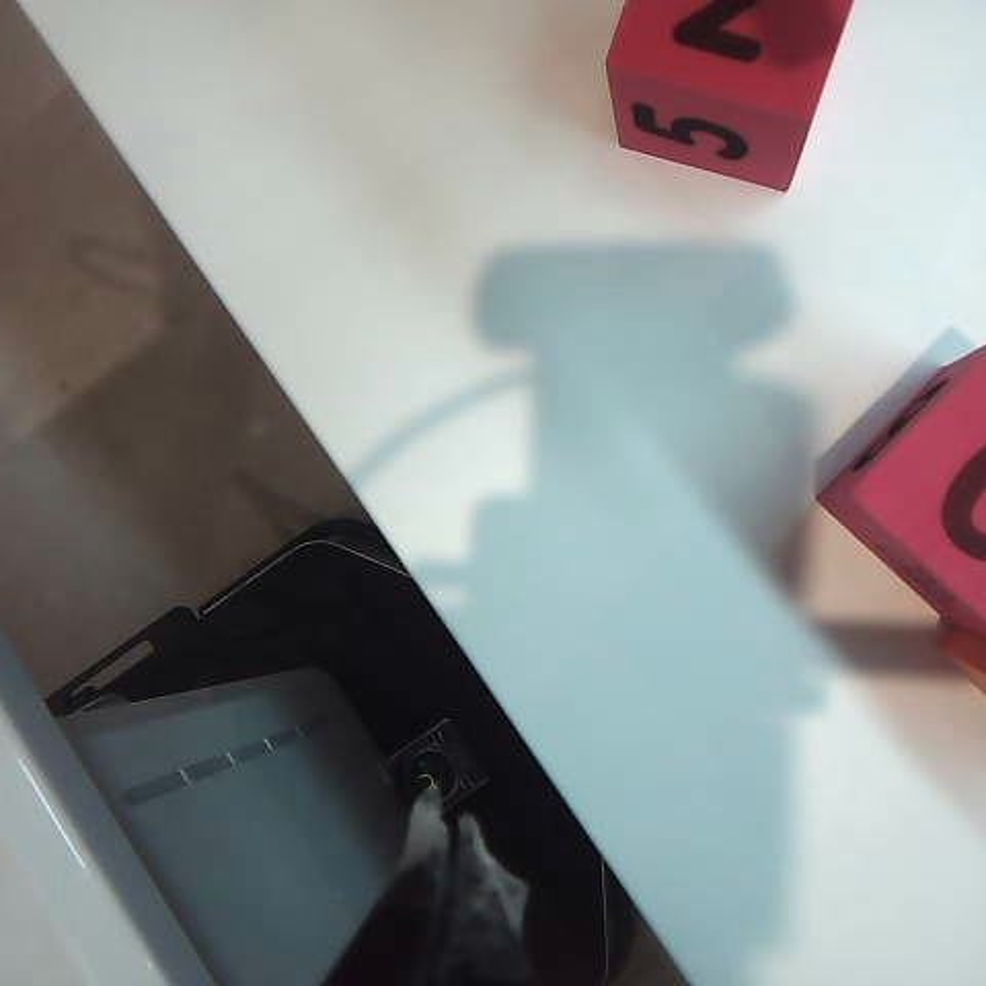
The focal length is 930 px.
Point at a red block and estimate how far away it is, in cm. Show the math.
Location: (715, 83)
Edges: (612, 40), (818, 95)
Size in the image = √((818 - 612)² + (95 - 40)²) = 213 px
Real size ≈ 5.0 cm
Distance from the camera = focal length · real size / size in the image = 930 · 5.0 / 213 = 21.8 cm
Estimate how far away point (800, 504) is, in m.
0.265
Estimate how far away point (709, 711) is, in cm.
26.6
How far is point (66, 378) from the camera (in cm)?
111.4
